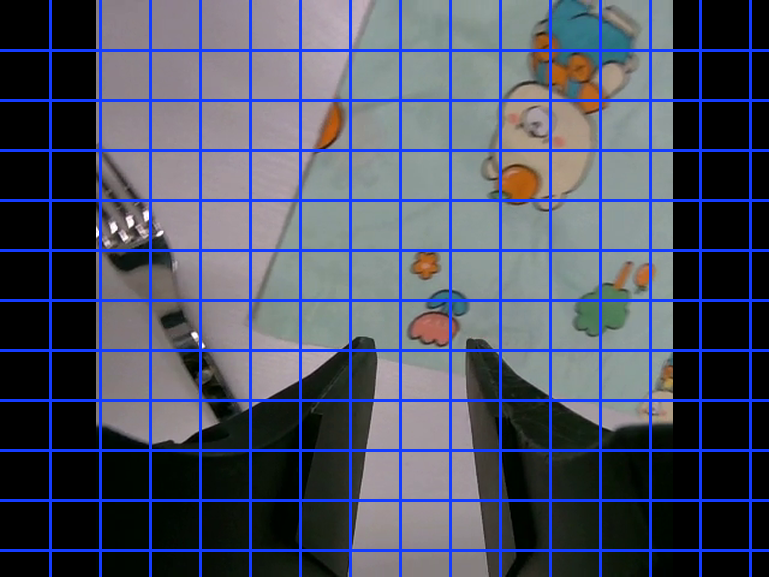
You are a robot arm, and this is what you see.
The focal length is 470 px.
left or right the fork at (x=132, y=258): left
